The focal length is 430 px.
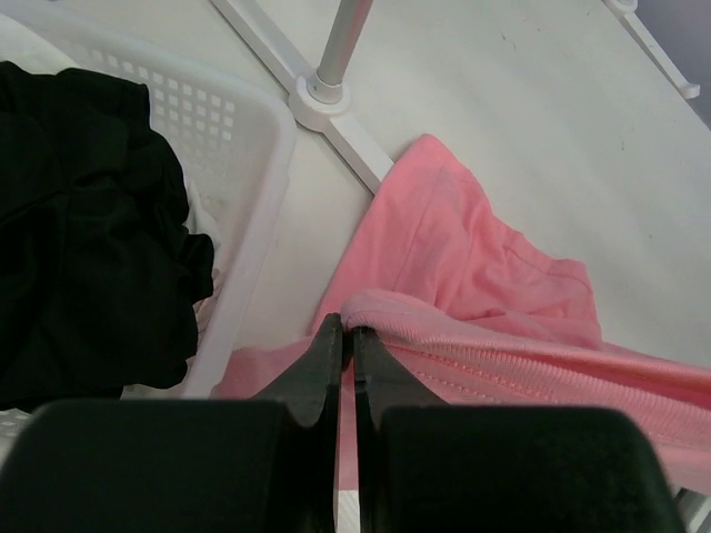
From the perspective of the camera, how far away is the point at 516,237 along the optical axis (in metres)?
0.448

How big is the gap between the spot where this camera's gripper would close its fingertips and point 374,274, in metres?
0.244

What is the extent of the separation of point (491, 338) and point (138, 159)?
9.68 inches

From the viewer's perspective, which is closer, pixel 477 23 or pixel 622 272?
pixel 622 272

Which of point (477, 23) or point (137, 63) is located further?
point (477, 23)

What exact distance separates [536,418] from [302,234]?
0.367 m

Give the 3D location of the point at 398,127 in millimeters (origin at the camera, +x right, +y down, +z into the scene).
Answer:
(44, -153, 461)

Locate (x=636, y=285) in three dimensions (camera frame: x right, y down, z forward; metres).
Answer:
(0.315, 0.017, 0.485)

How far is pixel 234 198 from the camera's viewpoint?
375 millimetres

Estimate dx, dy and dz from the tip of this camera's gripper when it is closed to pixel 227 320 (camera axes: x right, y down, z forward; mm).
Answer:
(-74, 10, 102)

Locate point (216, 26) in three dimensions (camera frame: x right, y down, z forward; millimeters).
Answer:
(-145, -250, 439)

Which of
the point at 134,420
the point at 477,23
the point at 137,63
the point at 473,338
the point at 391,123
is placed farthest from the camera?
the point at 477,23

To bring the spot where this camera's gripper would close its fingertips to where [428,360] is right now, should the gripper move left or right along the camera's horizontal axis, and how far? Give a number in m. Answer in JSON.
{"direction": "right", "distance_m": 0.024}

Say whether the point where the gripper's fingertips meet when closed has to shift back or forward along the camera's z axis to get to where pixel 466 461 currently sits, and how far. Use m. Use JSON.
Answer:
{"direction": "back", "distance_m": 0.112}

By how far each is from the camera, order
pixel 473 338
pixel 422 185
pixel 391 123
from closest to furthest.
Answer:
pixel 473 338, pixel 422 185, pixel 391 123

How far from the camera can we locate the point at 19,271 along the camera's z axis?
0.223 meters

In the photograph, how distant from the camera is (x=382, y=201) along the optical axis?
0.402m

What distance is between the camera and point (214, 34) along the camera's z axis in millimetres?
435

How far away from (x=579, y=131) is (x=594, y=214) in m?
0.116

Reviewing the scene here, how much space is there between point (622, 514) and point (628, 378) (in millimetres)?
125

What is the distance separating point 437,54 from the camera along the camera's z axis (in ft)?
1.684

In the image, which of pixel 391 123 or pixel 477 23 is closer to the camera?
pixel 391 123

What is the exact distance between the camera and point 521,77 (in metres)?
0.543

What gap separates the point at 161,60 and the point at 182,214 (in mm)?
106

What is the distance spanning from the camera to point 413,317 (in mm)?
131

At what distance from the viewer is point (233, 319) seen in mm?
253

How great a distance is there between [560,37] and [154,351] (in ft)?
2.117
